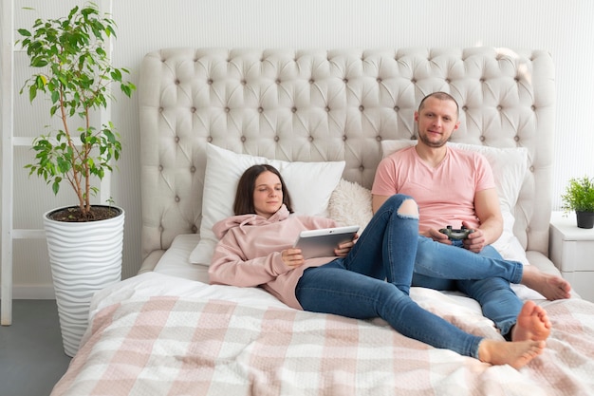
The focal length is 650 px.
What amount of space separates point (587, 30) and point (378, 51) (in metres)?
0.95

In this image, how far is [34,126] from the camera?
297 centimetres

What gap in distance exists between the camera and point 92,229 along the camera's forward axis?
7.86 feet

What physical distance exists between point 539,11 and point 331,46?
924 millimetres

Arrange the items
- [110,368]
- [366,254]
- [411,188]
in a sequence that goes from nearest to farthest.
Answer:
[110,368], [366,254], [411,188]

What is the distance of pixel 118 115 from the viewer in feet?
9.72

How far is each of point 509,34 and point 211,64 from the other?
1322 mm

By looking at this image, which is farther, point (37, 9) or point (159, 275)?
point (37, 9)

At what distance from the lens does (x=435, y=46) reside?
2.90 meters

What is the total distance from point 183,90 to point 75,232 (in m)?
0.78

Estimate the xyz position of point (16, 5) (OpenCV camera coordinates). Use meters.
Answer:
(-1.24, -0.85, 2.87)

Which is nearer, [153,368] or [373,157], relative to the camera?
[153,368]

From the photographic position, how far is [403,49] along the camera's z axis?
2.79m

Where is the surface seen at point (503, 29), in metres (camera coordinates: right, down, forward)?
(0.92, -0.75, 2.88)

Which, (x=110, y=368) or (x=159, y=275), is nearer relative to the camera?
(x=110, y=368)

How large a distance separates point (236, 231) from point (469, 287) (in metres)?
0.84

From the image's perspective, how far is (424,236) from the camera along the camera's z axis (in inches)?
91.0

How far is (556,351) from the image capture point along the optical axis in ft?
5.52

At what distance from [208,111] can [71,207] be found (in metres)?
0.69

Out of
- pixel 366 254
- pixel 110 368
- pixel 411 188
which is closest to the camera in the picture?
pixel 110 368

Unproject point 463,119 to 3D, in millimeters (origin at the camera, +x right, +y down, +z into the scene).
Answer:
(704, -333, 2742)

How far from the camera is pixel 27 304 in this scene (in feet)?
10.0

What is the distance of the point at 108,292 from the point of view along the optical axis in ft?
6.94
